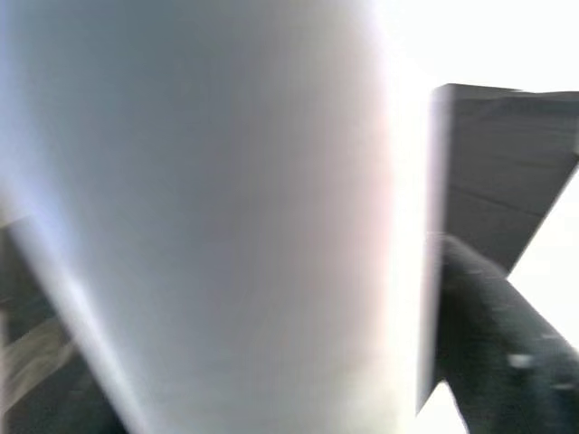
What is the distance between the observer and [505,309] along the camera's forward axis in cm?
6.2

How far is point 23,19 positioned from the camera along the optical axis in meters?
0.051

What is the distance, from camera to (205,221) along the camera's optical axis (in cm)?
5.6

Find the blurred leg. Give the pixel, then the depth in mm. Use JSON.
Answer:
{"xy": [227, 208], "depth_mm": 55}

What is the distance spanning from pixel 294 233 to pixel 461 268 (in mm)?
36

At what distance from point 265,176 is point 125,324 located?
3.7 centimetres

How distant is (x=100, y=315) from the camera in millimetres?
65

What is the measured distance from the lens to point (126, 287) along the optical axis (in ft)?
0.201

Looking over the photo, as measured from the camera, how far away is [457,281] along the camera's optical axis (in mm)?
68

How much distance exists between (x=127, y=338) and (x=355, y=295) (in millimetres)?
41

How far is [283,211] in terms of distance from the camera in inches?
2.16

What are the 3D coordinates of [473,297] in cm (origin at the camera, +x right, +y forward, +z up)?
(3.3, 6.5, -1.5)

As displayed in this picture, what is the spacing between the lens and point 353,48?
2.02 inches

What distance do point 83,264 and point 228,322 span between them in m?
0.027

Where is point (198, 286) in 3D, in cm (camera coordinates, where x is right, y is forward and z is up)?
(-1.5, 5.9, -1.1)
